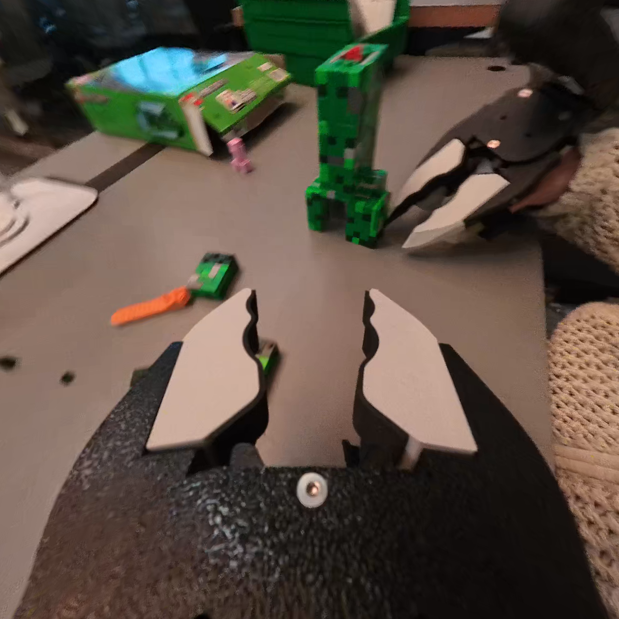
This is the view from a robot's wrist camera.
Operator: Okay, the green set box at [174, 100] versus the point at [14, 424]: which one's closer to the camera?
Robot: point at [14, 424]
Operator: Let me know the depth of the orange brick separator at [151, 306]. Report lengths in centimeters. Number only.
Robot: 24.7
Operator: Determine whether the point at [602, 207] or the grey table at [167, 214] is closer to the camera.
Robot: point at [602, 207]
Operator: What depth does the camera see the point at [194, 414] at (centimeters)? Number only.
Robot: 6.7
Operator: Distance, the orange brick separator at [151, 306] to the grey table at [167, 214] (centimeters)? Number only.
Robot: 15.8
Operator: Could you estimate how far the point at [50, 416] is from the camera (centimeters)? Number only.
Robot: 20.2
Operator: Hey, which is nearer the camera, the point at [506, 363] or the point at [509, 237]?
Robot: point at [506, 363]
